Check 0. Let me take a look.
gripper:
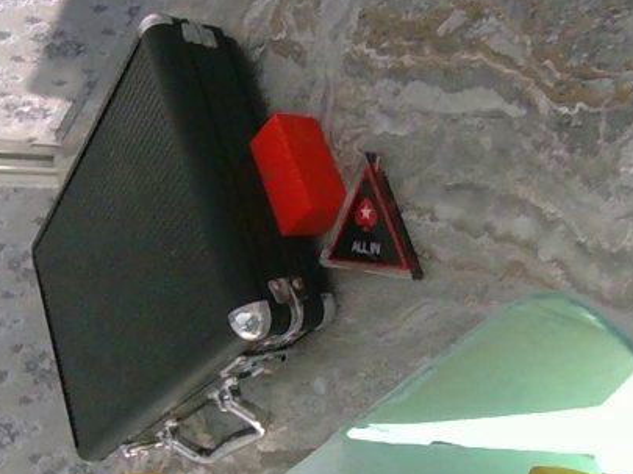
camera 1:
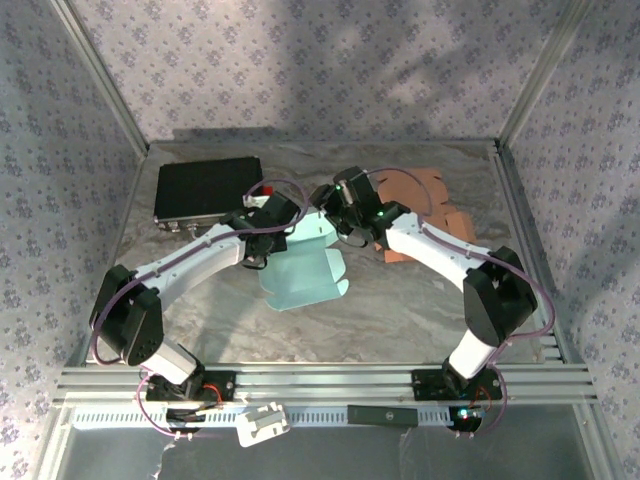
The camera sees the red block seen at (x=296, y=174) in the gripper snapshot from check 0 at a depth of 32 cm.
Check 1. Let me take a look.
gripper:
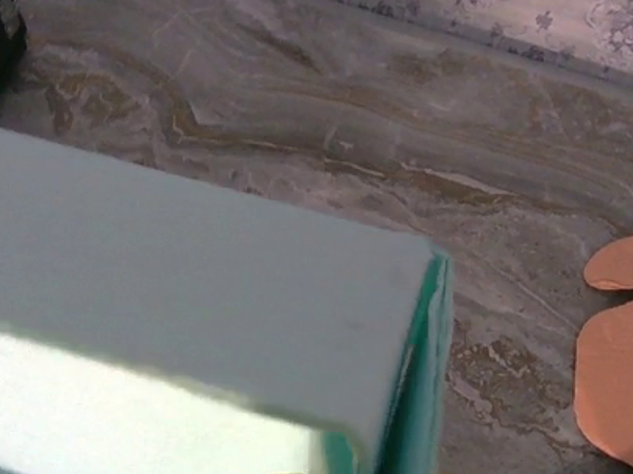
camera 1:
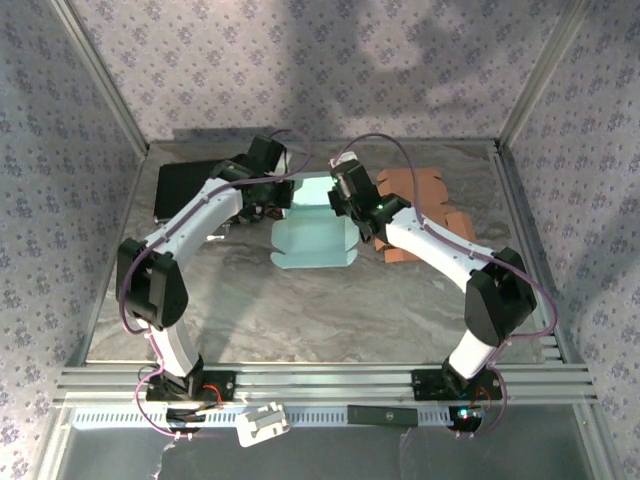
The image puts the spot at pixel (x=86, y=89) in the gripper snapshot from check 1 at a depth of 38 cm.
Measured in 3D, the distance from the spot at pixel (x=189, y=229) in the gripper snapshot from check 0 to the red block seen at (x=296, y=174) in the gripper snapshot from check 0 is 6 cm.
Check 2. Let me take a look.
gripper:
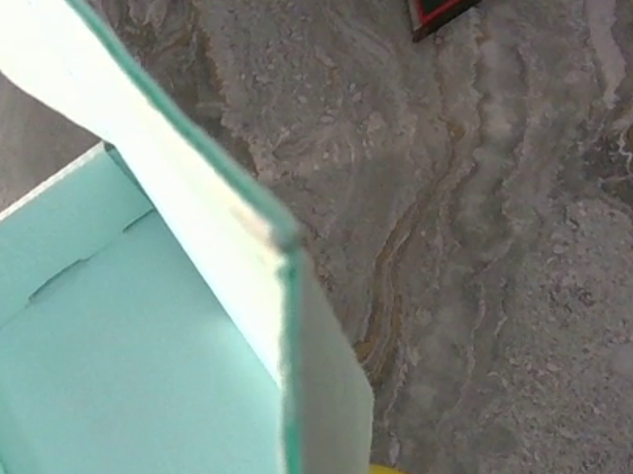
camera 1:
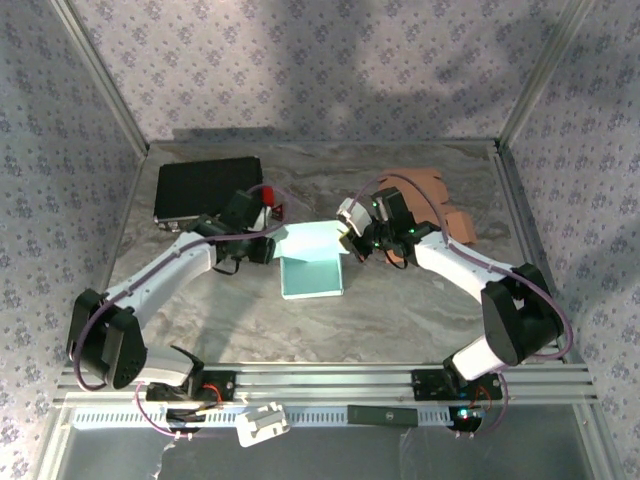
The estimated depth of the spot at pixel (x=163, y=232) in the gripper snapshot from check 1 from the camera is 9 cm.
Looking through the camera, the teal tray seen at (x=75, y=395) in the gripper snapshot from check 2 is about 22 cm away.
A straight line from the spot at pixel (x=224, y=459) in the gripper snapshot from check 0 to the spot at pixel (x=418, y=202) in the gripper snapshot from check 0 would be 26 cm long.
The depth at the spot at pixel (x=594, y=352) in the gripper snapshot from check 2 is 21 cm.
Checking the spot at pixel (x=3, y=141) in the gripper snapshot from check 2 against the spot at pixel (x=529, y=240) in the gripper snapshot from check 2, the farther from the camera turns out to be the spot at pixel (x=3, y=141) in the gripper snapshot from check 2.
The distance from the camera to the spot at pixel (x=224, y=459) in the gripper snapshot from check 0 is 44 cm.
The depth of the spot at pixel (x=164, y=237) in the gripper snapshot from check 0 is 35 cm.
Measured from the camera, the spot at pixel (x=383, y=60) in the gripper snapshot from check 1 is 41 cm away.
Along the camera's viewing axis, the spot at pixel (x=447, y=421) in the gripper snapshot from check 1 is 29 cm out.
